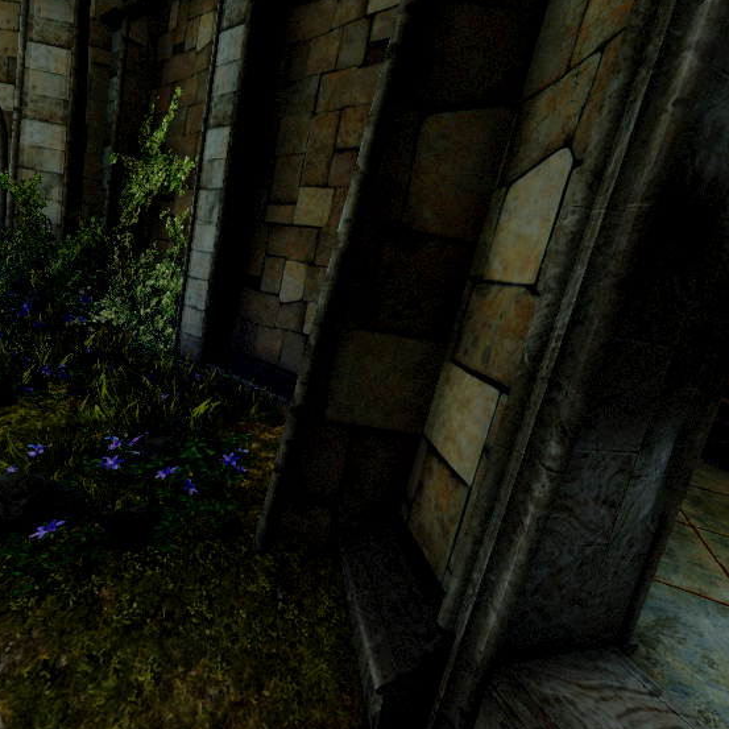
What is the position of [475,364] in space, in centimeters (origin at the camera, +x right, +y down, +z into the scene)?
(52, 0, 201)

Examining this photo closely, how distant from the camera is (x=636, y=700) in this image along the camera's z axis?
1.57 metres

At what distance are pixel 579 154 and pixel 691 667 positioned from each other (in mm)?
2473

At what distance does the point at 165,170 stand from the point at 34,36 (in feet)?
8.97

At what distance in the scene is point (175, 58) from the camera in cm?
710

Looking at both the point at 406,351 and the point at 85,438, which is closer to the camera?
the point at 406,351

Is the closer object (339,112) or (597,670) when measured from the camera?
(597,670)

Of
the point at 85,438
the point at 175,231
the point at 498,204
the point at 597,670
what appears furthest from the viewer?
the point at 175,231

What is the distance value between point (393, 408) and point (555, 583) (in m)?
1.11

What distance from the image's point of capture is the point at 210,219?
5.46 metres

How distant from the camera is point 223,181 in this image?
5228 millimetres

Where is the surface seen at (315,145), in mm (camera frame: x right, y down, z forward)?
(-587, -2585, 5038)

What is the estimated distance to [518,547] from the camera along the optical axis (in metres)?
1.47

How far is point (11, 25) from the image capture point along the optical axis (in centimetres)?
718

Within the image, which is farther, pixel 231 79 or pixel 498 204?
pixel 231 79

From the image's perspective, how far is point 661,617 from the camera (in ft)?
8.01

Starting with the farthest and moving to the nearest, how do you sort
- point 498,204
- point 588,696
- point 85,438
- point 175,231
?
1. point 175,231
2. point 85,438
3. point 498,204
4. point 588,696

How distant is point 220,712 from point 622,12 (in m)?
2.96

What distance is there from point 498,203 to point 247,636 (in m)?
2.36

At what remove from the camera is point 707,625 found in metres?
2.45

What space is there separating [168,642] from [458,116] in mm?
2728

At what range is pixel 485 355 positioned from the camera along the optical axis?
1938 millimetres

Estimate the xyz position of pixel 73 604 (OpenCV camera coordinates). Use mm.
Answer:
(-1289, 1060, 1791)
